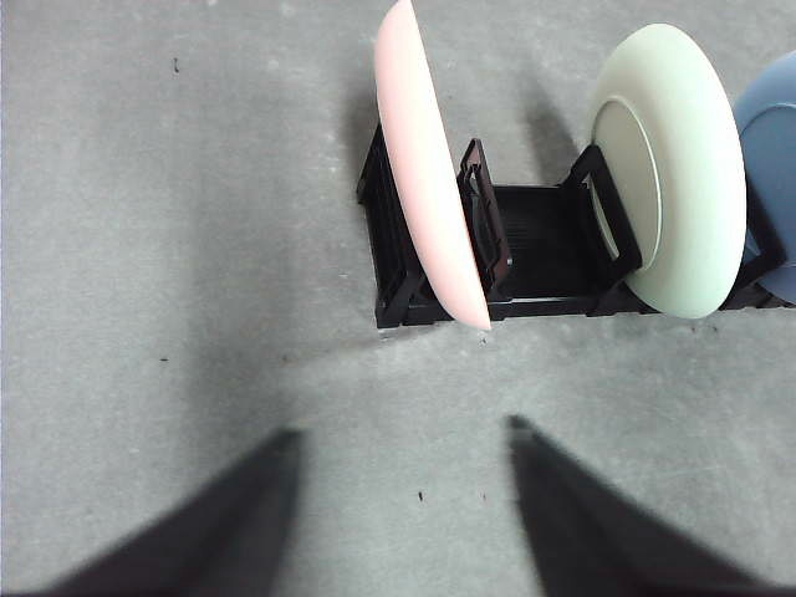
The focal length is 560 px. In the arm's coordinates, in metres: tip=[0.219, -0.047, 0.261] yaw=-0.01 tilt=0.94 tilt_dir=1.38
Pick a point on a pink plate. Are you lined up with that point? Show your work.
Pink plate: at (423, 163)
Spot straight below the gripper: (311, 570)
Error right in the image ≈ 0.023 m
Error up in the image ≈ 0.156 m
Image right, in the arm's axes = (cos(yaw), sin(yaw)) = (cos(-0.01), sin(-0.01)) = (1.000, -0.010)
Image up, in the arm's axes = (-sin(yaw), cos(yaw)) = (0.010, 1.000)
Move = error right × image right + error up × image up = 0.023 × (1.000, -0.010) + 0.156 × (0.010, 1.000) = (0.025, 0.156) m
Goal = tip + move = (0.219, -0.047) + (0.025, 0.156) = (0.244, 0.109) m
Length of the move = √(0.025² + 0.156²) = 0.158 m
Lined up (within 0.02 m)? 0.158 ≥ 0.02, so no
